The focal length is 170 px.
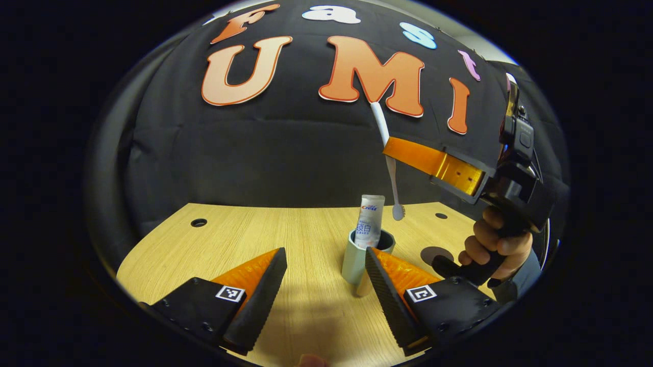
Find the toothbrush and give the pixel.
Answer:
[388, 163]

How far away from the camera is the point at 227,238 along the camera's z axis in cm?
35.4

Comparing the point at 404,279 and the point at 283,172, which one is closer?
the point at 404,279

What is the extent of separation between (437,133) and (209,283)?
732mm

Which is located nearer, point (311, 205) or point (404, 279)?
point (404, 279)

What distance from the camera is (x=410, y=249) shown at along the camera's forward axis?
36.8 centimetres

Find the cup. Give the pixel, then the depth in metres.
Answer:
(357, 265), 0.245 metres

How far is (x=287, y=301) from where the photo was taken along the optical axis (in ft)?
0.69

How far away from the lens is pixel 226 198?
0.51 m

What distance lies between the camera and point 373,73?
0.37 meters

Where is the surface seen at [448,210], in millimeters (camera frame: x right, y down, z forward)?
(574, 129, 600)

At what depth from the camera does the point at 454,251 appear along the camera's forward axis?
336 millimetres

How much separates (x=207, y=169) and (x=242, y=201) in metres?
0.18

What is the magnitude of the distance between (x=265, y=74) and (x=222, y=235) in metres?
0.53

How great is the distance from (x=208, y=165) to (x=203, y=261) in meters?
0.34

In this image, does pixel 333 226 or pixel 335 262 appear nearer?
pixel 335 262

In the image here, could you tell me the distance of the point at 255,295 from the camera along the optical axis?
2.74 inches

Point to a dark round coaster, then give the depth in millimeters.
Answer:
(436, 253), 342 millimeters

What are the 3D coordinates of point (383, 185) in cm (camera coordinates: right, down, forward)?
(21.4, -0.5, 57.2)

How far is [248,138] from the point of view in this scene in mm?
425

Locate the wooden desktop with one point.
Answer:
[306,306]
